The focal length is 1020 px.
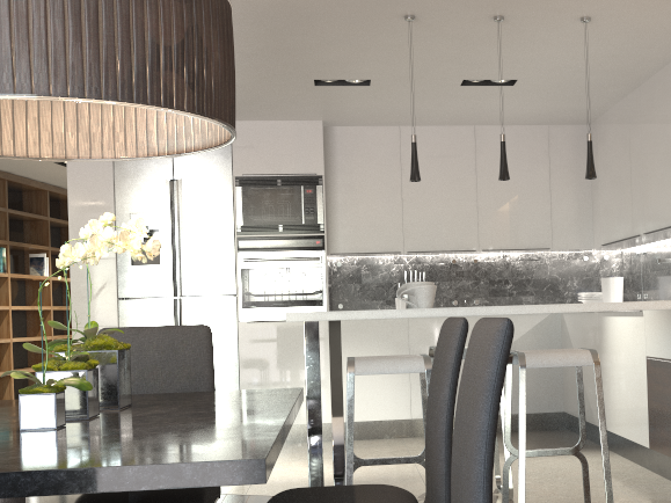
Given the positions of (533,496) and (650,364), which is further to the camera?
(650,364)

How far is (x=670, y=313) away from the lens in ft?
17.2

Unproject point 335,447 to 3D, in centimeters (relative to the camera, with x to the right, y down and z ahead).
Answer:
(0, 99, 516)

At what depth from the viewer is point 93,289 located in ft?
26.3

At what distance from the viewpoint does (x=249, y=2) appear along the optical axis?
16.7 feet

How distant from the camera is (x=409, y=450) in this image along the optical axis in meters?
7.23

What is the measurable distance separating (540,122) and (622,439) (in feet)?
9.62

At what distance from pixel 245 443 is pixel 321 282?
620 centimetres

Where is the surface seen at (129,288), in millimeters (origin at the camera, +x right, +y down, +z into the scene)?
(-1536, 284, 8021)

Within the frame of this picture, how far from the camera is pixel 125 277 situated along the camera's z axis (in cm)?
803

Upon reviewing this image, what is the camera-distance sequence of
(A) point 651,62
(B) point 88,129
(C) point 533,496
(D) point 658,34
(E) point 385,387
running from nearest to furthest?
(B) point 88,129 < (C) point 533,496 < (D) point 658,34 < (A) point 651,62 < (E) point 385,387

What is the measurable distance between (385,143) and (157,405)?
5782mm

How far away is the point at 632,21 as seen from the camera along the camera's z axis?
17.5 feet

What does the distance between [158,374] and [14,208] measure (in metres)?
8.48

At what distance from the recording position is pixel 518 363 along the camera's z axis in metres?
4.15

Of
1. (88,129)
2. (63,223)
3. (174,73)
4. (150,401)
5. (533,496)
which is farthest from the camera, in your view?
(63,223)

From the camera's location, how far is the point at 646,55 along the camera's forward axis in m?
6.05

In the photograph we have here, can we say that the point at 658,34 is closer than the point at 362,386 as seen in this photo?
Yes

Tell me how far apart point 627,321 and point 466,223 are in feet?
7.94

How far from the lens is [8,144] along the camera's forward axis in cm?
263

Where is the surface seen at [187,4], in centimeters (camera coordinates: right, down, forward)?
(-30, -52, 225)

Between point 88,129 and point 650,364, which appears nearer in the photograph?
point 88,129

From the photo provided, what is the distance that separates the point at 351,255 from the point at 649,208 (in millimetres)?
2622
